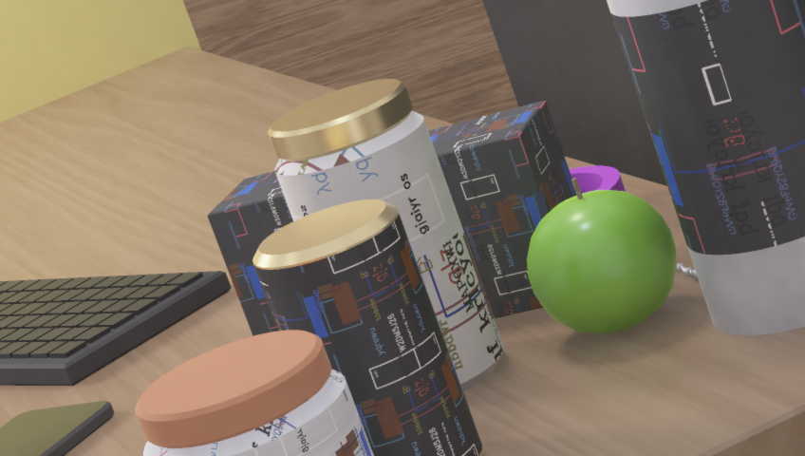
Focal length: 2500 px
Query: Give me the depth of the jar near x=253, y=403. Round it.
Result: about 1.0 meters
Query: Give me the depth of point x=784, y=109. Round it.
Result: about 1.1 meters
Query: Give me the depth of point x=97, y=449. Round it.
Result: about 1.3 meters
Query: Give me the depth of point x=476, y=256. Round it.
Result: about 1.3 meters
